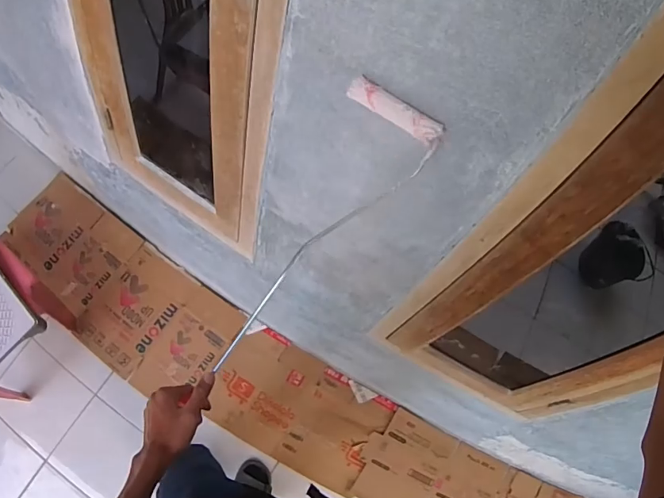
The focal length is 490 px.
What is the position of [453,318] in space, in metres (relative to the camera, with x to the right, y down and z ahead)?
(0.225, 0.132, 0.884)

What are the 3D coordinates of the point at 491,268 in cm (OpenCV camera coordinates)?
(23.9, 3.3, 71.0)

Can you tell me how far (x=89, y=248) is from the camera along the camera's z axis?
63.18 inches

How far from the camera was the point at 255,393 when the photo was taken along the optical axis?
1.538 meters

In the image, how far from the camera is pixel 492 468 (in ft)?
5.122

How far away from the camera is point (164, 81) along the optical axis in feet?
5.769

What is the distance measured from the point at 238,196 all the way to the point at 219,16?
0.445 meters

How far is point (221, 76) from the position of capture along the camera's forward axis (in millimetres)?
695

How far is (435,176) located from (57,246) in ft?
4.879

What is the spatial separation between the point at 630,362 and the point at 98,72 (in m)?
1.147

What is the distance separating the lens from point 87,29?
0.776m

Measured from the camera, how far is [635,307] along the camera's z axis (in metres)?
1.805

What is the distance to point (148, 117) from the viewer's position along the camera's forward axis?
2.018m

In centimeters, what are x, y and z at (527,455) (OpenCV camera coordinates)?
(63.4, 69.9, 141.6)

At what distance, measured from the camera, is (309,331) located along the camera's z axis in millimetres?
1415
